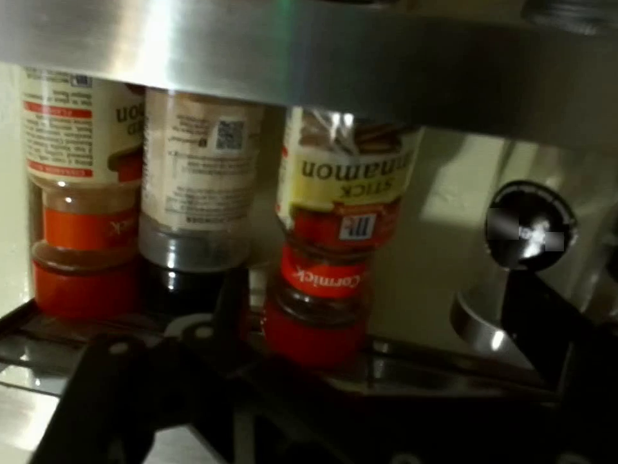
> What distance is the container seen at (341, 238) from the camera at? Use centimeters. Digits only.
15.5
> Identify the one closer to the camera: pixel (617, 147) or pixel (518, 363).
pixel (617, 147)
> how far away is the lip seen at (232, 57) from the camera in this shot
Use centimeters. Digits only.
11.2
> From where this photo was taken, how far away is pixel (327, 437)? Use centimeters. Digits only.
7.5
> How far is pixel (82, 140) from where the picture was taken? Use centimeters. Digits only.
15.9
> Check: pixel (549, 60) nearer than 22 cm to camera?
yes
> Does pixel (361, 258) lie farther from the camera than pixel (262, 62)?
yes
